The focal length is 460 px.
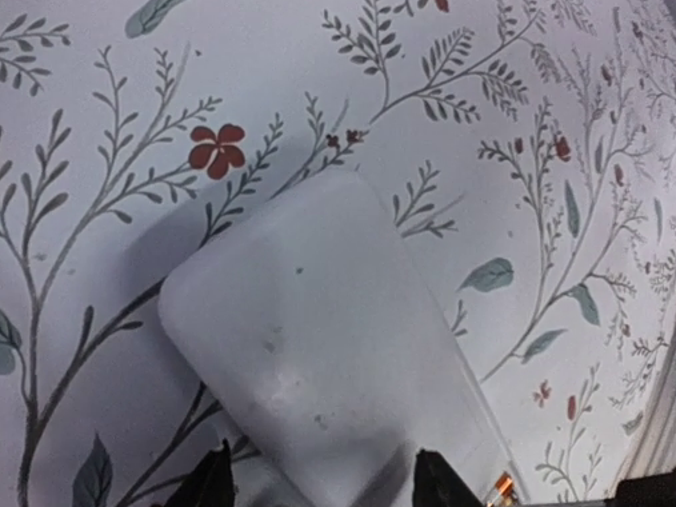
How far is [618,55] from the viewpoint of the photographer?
0.220 m

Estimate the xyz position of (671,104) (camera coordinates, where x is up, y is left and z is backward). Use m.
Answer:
(0.109, -0.252, -0.268)

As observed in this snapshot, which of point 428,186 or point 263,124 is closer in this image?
point 263,124

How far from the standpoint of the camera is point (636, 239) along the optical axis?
20.7cm

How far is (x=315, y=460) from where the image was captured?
0.088 metres

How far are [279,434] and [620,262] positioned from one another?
0.189 meters

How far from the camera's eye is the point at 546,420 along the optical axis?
0.158 m

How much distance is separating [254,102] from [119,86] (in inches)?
1.30

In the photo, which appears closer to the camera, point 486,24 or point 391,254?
point 391,254

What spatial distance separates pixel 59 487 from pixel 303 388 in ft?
0.195

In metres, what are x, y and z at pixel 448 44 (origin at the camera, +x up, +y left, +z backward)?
(0.071, -0.038, -0.142)

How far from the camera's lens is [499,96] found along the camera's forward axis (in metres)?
0.153

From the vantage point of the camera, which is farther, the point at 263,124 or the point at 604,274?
the point at 604,274

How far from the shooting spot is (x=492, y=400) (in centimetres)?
14.2

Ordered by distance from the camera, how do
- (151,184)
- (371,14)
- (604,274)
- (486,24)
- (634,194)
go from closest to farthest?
(151,184) → (371,14) → (486,24) → (604,274) → (634,194)

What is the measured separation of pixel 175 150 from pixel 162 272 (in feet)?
0.090

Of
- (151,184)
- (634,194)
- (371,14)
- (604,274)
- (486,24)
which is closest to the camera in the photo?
(151,184)

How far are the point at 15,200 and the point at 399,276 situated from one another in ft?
0.281

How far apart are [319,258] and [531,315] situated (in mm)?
99

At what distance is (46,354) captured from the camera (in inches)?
3.12

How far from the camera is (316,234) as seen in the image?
0.300 ft

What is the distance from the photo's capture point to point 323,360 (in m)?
0.090

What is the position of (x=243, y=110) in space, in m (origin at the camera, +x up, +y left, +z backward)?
(0.035, 0.023, -0.104)
